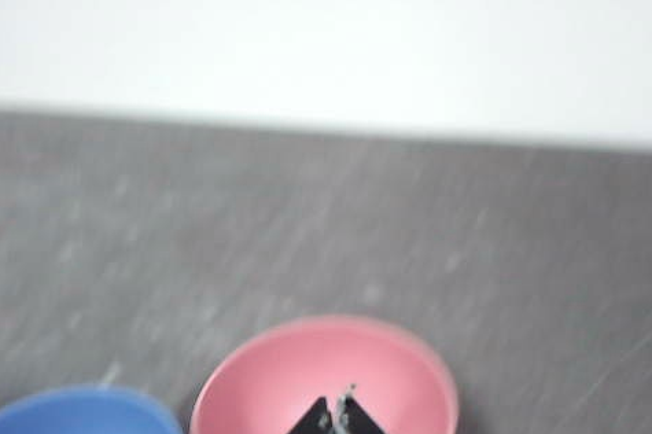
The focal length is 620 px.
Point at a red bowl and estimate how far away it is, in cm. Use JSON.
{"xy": [266, 383], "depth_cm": 41.1}
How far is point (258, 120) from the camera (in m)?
0.860
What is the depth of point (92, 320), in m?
0.536
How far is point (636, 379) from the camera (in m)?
0.452
